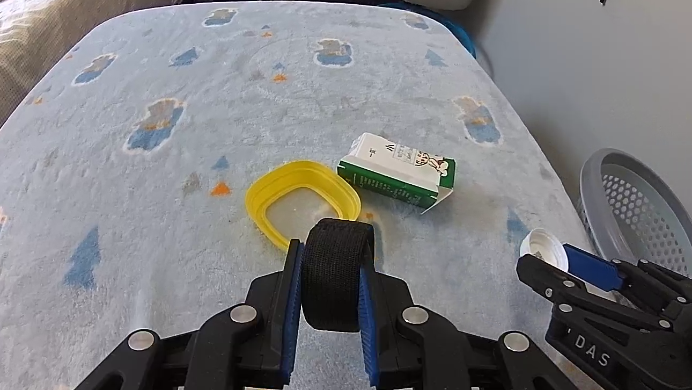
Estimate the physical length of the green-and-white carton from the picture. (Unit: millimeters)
83 mm

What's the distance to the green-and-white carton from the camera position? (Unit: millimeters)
237 mm

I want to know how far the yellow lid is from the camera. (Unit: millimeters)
250 mm

